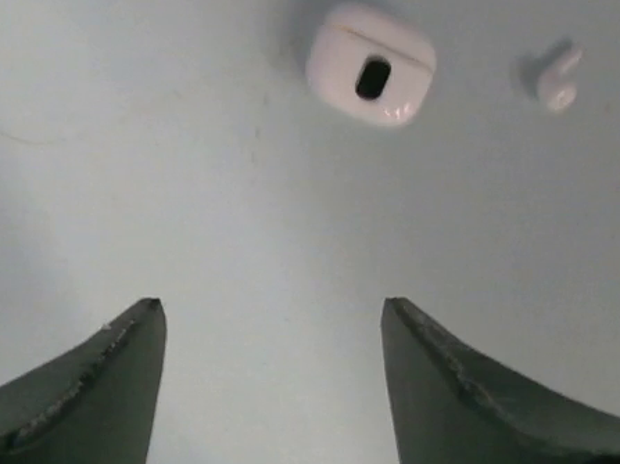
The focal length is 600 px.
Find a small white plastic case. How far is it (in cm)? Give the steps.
Position in the image: (373, 58)
Endpoints: (315, 38), (426, 94)
Span in the image = √((426 - 315)² + (94 - 38)²) = 124 px
Actual span ≈ 5.4 cm
Distance = focal length × actual span / span in the image = 600 × 5.4 / 124 = 26.1 cm
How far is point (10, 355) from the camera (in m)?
0.277
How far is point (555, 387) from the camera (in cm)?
31.7
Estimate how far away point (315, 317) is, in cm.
29.2
